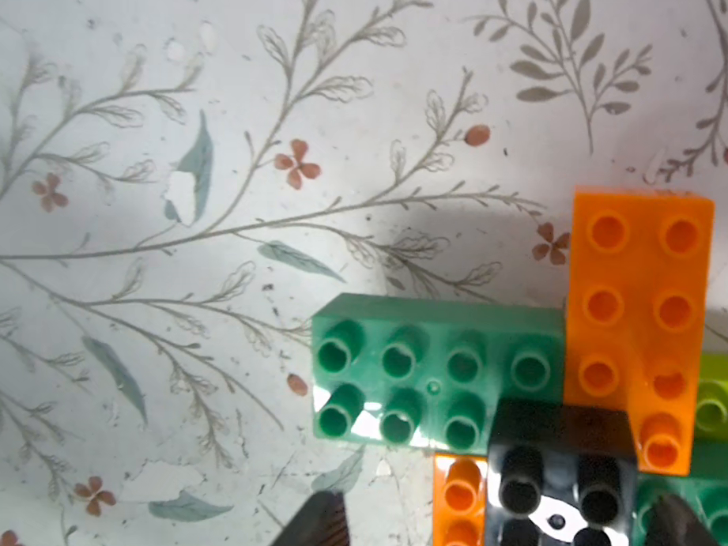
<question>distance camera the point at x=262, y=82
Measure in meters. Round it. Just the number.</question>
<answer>0.17</answer>
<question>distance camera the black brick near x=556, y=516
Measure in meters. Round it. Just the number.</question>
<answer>0.10</answer>
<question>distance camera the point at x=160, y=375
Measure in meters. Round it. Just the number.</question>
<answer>0.21</answer>
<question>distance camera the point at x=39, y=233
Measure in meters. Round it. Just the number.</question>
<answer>0.21</answer>
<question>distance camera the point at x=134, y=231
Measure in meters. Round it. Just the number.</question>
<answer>0.20</answer>
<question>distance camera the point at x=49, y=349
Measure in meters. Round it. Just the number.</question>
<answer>0.22</answer>
